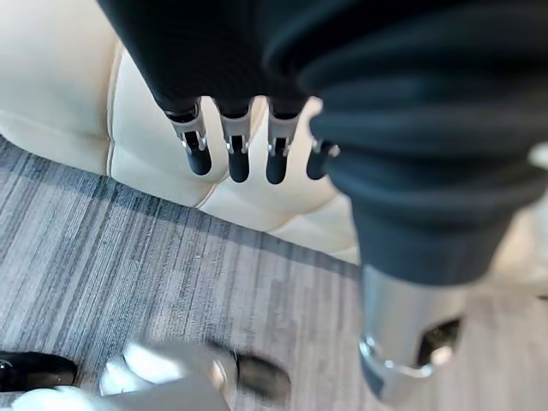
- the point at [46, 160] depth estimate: 58.0 cm
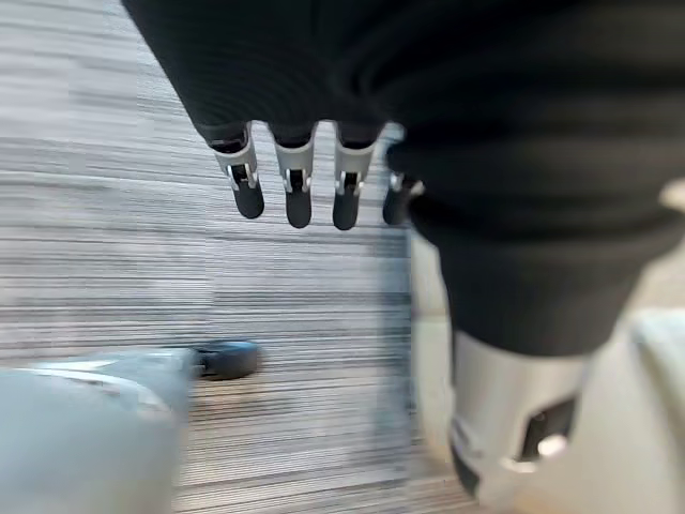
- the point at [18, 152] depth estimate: 52.8 cm
